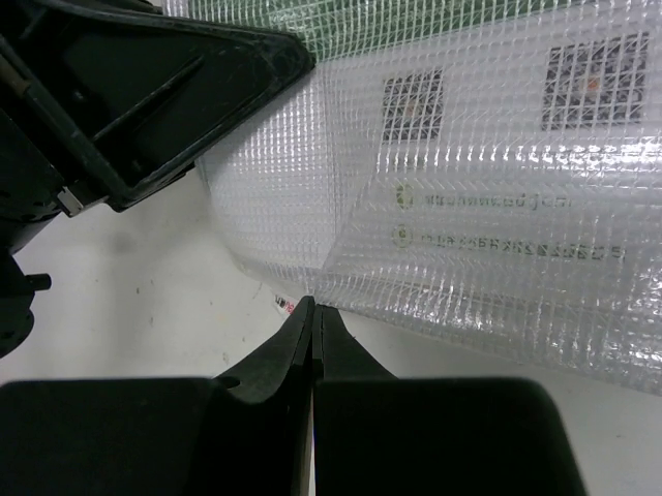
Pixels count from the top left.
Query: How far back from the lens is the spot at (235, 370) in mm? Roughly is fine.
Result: 82 millimeters.
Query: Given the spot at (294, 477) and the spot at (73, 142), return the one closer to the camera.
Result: The spot at (294, 477).
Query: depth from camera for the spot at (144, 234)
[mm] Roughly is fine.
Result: 311 millimeters.
